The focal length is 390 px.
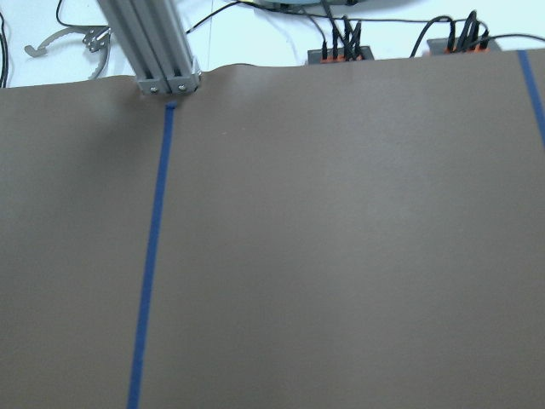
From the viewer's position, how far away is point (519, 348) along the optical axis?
30.7 centimetres

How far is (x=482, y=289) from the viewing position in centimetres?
32.8

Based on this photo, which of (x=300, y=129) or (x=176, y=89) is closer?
(x=300, y=129)

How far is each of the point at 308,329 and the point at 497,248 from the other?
179 mm

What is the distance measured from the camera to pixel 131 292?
13.82 inches

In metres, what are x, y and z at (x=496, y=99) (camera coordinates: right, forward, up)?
(0.229, 0.403, 0.107)

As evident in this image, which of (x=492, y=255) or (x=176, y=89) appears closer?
(x=492, y=255)

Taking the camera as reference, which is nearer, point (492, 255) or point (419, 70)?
point (492, 255)

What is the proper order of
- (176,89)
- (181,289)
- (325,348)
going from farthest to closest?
(176,89) > (181,289) > (325,348)

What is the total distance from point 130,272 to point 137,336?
0.058m

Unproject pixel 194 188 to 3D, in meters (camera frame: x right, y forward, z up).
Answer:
(-0.077, 0.389, 0.014)

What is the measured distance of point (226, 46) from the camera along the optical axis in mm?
599

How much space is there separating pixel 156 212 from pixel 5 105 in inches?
9.46

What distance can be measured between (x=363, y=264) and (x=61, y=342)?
0.885 ft

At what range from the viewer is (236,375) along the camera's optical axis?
317mm

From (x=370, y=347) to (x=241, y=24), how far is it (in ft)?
1.683

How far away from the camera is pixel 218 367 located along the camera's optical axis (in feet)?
1.051

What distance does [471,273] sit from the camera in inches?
13.14

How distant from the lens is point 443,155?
38.1 centimetres

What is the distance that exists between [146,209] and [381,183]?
227 millimetres

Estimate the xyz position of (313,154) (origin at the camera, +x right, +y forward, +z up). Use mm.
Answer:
(41, 394, 49)

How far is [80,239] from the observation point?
0.376 meters

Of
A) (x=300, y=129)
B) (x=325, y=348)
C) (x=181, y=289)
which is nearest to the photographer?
(x=325, y=348)
